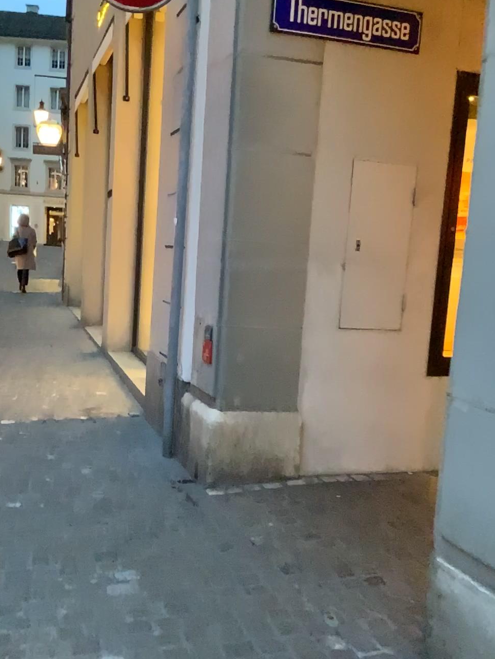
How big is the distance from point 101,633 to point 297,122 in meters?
2.67

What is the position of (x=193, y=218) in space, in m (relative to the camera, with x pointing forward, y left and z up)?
(4.56, 0.30, 0.62)

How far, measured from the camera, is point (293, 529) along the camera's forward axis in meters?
3.64

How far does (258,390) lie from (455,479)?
2138mm

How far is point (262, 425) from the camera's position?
4.27 m

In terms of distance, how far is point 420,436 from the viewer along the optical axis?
15.3 ft

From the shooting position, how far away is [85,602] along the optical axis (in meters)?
2.82

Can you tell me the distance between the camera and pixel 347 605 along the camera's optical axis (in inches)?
114

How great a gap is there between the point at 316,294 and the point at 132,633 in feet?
7.18

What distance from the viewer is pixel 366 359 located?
4.49 metres

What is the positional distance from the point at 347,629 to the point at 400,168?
2592 millimetres

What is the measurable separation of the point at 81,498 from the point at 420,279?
2.16 meters

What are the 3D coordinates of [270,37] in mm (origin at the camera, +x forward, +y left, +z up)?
(4102, -112, 1449)

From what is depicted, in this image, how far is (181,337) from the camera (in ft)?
15.6

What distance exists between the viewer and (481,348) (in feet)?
6.97

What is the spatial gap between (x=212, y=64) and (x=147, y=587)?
8.40ft

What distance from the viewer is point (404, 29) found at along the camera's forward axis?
4.34m

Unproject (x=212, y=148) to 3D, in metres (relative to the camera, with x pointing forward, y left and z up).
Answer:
(4.21, 0.18, 0.93)
